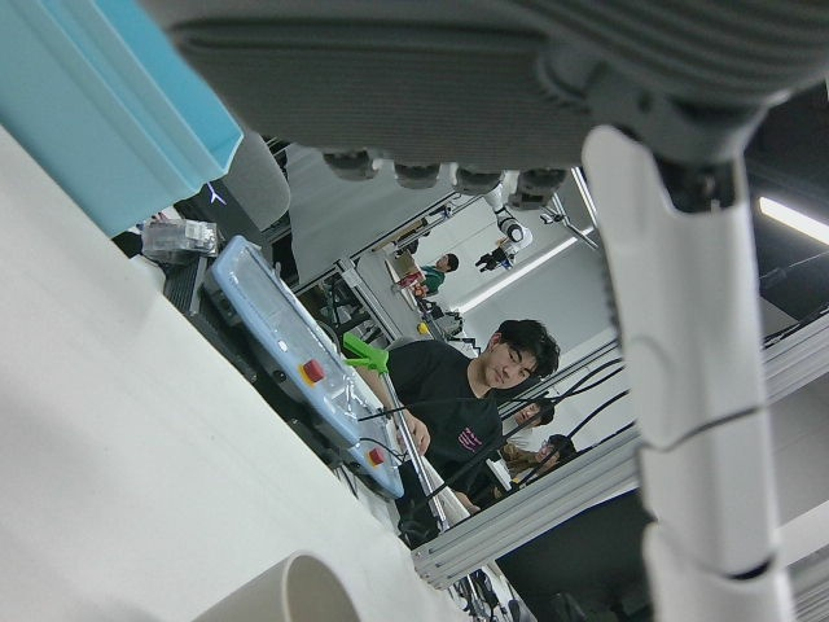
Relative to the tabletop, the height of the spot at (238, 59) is 0.234 m.
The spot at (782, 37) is 0.284 m above the tabletop.
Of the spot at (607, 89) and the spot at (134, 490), the spot at (607, 89) is higher.
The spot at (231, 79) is 0.232 m above the tabletop.
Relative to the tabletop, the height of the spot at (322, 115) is 0.240 m.
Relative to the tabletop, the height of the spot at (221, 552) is 0.000 m.
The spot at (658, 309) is 0.266 m above the tabletop.
